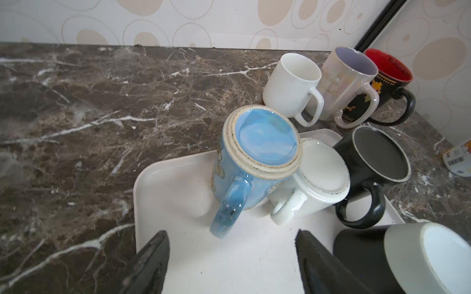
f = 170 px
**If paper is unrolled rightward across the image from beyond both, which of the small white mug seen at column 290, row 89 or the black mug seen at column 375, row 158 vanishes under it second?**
The black mug

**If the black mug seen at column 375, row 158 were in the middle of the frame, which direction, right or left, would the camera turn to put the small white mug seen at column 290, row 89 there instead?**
Left

